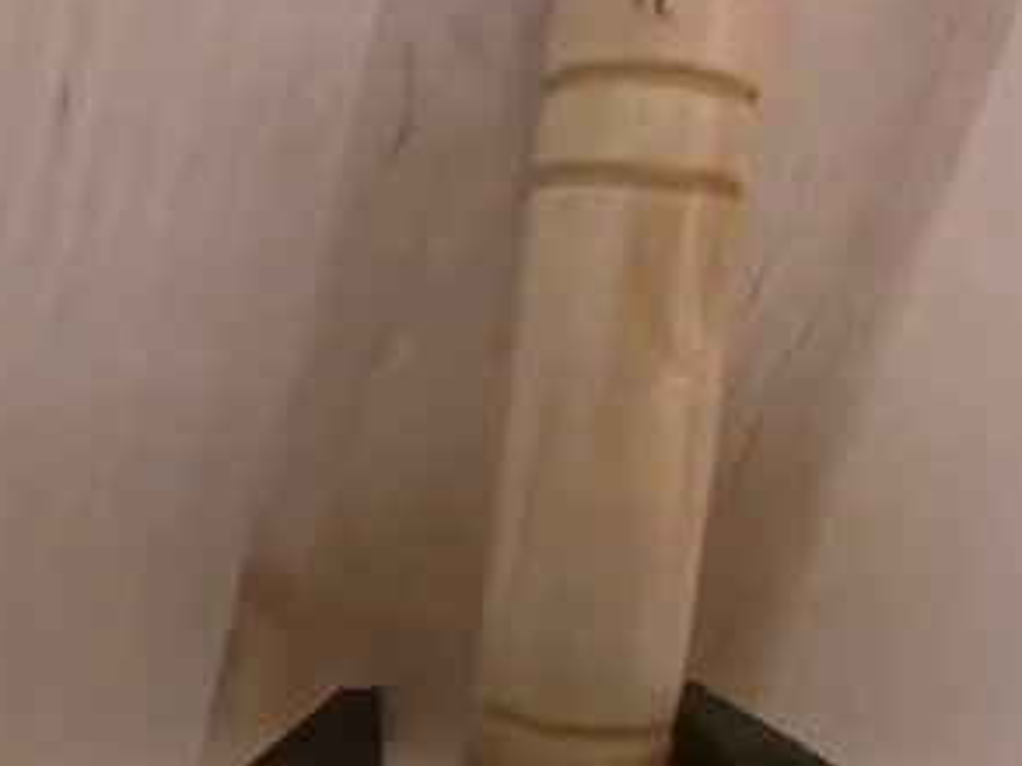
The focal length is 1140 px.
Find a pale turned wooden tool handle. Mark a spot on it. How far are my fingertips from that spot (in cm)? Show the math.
Where the fingertips would meet: pixel (527, 730), depth ≈ 10.9 cm
Pale turned wooden tool handle: pixel (624, 320), depth ≈ 8.3 cm
Ahead = object depth - fingertip depth = 8.3 - 10.9 = -2.6 cm
Right of the fingertips ≈ 0.5 cm
Down from the fingertips ≈ -3.4 cm
Distance = √(ahead² + right² + down²) = √((-2.6)² + 0.5² + (-3.4)²) = 4.3 cm
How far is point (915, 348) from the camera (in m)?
0.100
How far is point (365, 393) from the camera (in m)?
0.103
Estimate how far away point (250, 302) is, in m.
0.101
